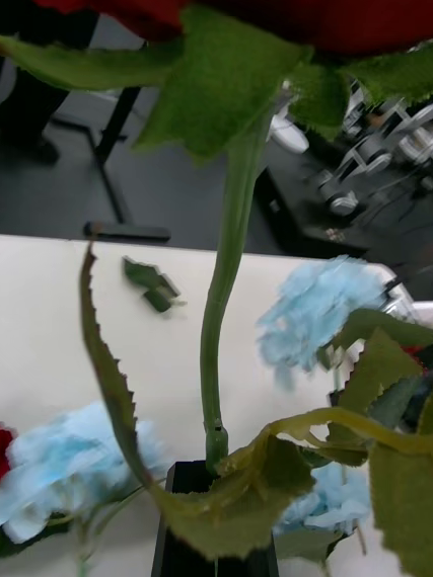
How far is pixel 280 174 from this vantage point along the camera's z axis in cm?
260.4

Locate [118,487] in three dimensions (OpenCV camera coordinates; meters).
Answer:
(-0.084, 0.171, 0.345)

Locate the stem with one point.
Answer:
[224, 297]

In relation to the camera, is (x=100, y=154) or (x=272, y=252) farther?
(x=272, y=252)

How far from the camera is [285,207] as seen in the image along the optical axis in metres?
2.394

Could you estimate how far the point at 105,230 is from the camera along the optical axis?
1661 mm

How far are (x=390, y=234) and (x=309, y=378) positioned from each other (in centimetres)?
323.7

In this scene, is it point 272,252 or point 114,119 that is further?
point 272,252

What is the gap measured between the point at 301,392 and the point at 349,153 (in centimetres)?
214.8

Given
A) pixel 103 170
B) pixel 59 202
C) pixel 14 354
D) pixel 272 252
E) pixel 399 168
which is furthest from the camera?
pixel 399 168

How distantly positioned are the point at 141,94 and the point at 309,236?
1.504 m

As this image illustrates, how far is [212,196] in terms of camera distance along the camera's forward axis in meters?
2.346

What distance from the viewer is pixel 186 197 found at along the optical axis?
2184 mm

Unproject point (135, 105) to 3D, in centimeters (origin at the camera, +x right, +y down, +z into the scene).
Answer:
(-52.1, -117.8, 250.8)

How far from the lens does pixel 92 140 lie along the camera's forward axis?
201.0 centimetres

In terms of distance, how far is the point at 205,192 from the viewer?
2.326 metres

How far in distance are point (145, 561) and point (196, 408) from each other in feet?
0.558

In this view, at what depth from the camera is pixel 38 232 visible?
59.30 inches
